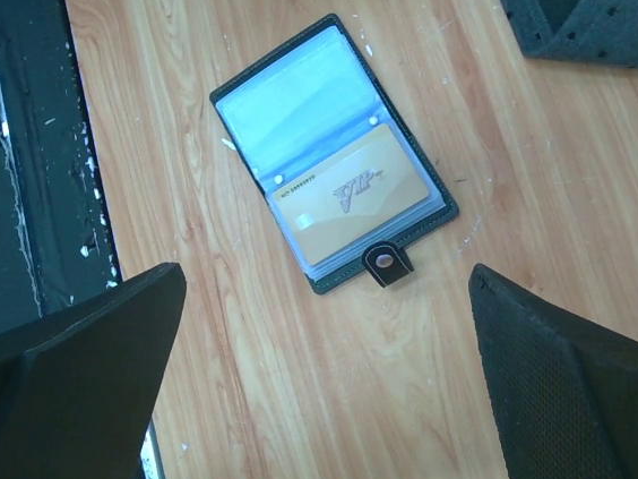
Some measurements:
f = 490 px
**The tan card seen at 356,190 — how wide is it in reality? [centimeters] Leave out the unit.**
5.3

**Depth reading at the tan card seen at 356,190? [centimeters] Leave out the unit.**
29.9

**How long would the tan card seen at 356,190 be if I held it up to a ruler? [centimeters] Leave out the unit.**
8.4

